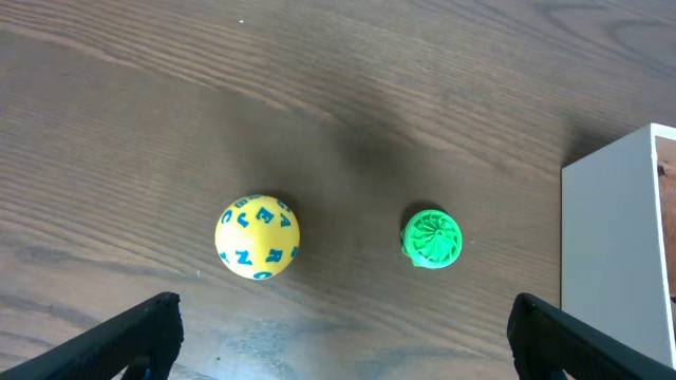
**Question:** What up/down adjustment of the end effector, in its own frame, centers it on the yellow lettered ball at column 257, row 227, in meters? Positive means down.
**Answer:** 0.061

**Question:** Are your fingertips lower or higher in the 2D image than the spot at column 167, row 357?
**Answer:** higher

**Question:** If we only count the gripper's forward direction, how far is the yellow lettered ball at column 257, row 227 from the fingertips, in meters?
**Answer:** 0.140

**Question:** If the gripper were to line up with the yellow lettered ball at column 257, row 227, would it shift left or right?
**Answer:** left

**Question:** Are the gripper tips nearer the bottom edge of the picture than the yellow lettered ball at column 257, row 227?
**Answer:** yes

